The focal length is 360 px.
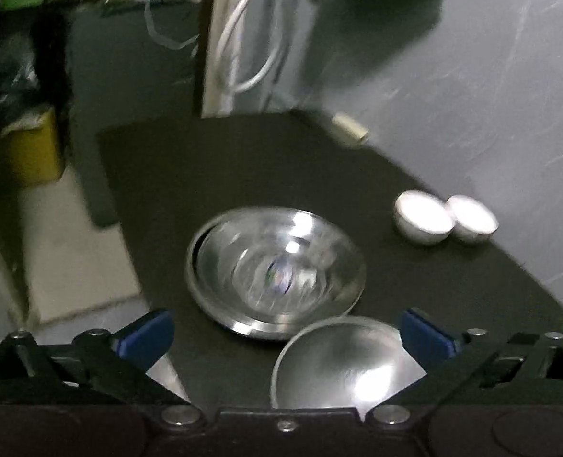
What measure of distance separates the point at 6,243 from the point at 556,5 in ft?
5.910

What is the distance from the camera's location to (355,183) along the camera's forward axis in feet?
1.762

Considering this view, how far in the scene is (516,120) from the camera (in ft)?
1.359

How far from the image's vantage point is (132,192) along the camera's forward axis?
0.426 metres

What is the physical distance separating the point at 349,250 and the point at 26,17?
1867 millimetres

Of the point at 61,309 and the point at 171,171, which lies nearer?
the point at 171,171

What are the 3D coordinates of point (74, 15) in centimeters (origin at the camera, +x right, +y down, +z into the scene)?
(-67.4, -68.4, 85.5)

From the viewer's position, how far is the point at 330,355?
0.878ft

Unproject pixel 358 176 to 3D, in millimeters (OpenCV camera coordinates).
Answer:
(122, -83, 557)

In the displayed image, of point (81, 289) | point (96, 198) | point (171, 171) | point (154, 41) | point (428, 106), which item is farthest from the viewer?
point (96, 198)

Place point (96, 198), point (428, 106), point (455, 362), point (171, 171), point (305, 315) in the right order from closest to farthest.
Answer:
point (455, 362) < point (305, 315) < point (171, 171) < point (428, 106) < point (96, 198)

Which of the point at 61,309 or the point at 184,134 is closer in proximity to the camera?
the point at 184,134

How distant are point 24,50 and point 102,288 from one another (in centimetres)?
117.5

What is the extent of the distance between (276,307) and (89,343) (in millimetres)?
242

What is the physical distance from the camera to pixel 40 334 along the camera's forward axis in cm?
95.5

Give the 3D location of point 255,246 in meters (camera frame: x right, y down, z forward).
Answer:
(-0.027, 0.019, 0.370)

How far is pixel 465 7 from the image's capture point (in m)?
0.418

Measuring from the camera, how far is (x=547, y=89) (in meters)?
0.358

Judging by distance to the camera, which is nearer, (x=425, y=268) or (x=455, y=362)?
(x=455, y=362)

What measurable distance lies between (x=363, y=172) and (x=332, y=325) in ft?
1.176

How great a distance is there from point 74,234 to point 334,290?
4.390ft

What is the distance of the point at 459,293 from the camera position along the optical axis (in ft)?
1.270

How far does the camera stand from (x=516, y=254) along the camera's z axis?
461 millimetres
